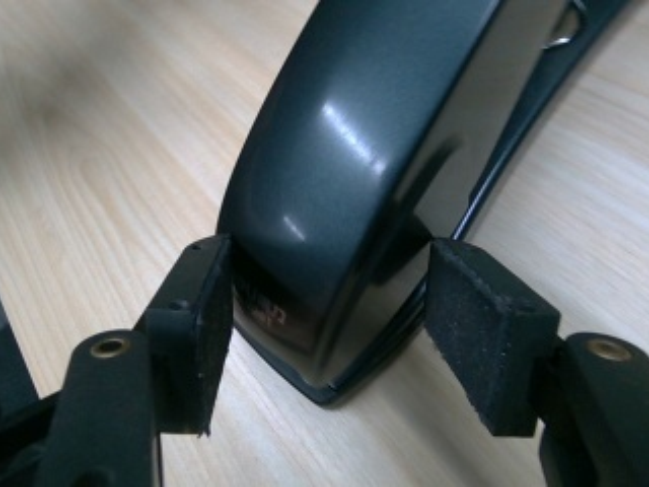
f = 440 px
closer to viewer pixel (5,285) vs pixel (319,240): pixel (319,240)
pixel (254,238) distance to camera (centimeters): 9.1
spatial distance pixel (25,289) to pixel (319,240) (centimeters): 17.3
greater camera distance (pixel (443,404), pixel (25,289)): pixel (25,289)
